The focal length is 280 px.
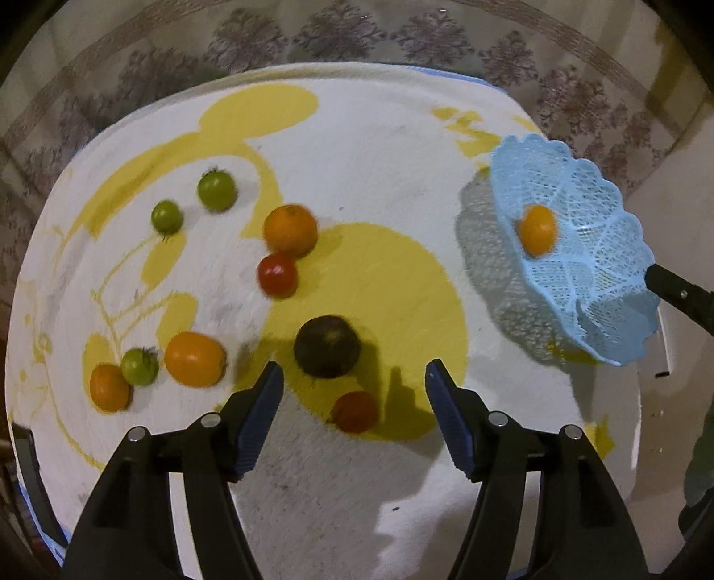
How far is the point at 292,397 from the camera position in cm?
16.5

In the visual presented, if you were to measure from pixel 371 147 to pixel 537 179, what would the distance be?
0.555ft

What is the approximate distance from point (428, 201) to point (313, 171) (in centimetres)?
10.4

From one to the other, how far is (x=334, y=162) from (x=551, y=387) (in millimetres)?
264

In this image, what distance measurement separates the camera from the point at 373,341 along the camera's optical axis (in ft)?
0.587

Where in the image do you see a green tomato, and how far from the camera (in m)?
(139,366), 0.145 m

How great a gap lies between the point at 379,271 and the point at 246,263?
0.100m

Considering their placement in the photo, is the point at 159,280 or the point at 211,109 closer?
the point at 159,280

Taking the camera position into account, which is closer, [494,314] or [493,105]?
[494,314]

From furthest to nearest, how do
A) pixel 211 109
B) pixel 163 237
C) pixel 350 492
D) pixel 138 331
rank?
1. pixel 211 109
2. pixel 163 237
3. pixel 138 331
4. pixel 350 492

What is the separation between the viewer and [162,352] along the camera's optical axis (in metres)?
0.168

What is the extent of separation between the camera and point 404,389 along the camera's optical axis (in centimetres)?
16.9

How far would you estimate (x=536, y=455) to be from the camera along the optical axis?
0.059 metres

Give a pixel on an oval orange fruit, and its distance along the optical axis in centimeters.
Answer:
[195, 358], 14.5 centimeters

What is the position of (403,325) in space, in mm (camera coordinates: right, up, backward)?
(33, -21, -183)

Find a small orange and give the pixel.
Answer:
(109,386)

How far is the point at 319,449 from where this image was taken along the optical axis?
0.154m

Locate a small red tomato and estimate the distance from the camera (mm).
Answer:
[355,411], 145 mm

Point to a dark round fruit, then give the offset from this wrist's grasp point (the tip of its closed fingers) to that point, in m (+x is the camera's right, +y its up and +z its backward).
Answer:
(326, 345), offset (-0.016, 0.005, -0.024)

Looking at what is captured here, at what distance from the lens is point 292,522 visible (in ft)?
0.440

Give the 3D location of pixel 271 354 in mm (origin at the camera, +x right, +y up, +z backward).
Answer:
(-55, -40, -174)

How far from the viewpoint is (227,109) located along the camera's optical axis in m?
0.261
